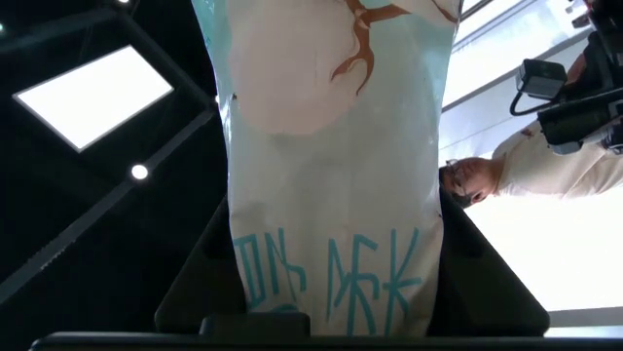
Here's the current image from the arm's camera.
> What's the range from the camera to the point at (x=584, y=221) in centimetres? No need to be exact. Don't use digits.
one hundred thirty-four centimetres
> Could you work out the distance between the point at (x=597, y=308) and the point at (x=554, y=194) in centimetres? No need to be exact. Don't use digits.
forty-seven centimetres
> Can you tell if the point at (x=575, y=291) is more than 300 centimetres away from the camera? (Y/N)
N
